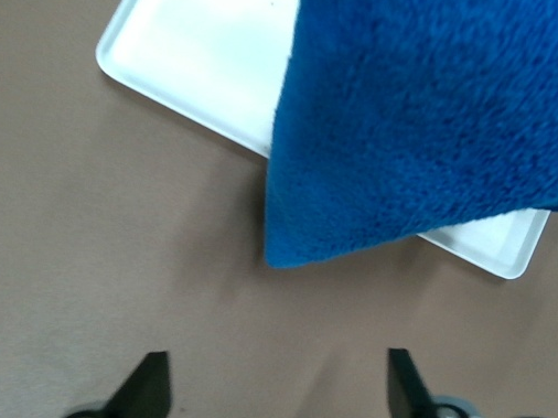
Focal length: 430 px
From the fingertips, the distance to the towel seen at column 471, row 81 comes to 12.6cm.
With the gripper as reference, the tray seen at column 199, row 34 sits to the left.
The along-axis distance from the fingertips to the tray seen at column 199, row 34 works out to 4.8cm.
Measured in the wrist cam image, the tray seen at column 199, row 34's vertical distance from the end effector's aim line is 13.7cm up.
